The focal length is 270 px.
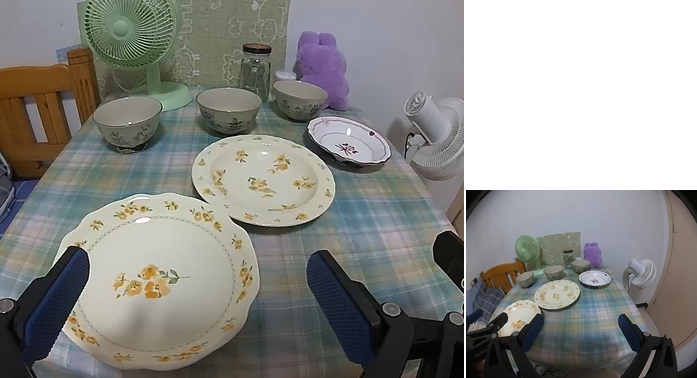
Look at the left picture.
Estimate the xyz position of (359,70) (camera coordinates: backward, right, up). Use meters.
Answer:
(-0.721, 0.408, 0.354)

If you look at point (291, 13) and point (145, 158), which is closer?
point (145, 158)

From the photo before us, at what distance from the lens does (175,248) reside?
30.1 centimetres

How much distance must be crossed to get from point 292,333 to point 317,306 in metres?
0.042

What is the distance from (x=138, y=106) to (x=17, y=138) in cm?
66.9

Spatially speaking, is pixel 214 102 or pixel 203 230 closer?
pixel 203 230

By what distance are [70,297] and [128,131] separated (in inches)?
14.29

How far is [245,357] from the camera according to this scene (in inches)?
8.57

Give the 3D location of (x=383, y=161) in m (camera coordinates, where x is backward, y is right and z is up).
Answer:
(-0.428, 0.272, 0.043)

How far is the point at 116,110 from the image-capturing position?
464 mm

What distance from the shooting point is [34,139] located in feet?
2.578

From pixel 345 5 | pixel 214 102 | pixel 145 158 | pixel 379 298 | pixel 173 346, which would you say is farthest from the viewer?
pixel 345 5

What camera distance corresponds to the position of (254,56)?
23.09 inches

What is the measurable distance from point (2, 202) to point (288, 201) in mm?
881

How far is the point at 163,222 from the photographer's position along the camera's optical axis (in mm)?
322

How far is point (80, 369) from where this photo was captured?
0.183m

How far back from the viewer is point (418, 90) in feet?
2.474

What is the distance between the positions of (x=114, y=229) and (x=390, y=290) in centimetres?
34.3

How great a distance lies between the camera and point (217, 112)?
1.484ft

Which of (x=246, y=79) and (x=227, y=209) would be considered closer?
(x=227, y=209)

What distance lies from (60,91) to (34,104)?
13.1cm

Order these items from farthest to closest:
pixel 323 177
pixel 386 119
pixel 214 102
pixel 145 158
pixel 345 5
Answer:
pixel 386 119 → pixel 345 5 → pixel 214 102 → pixel 145 158 → pixel 323 177

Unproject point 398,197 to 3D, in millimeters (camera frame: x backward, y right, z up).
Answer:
(-406, 290, -18)
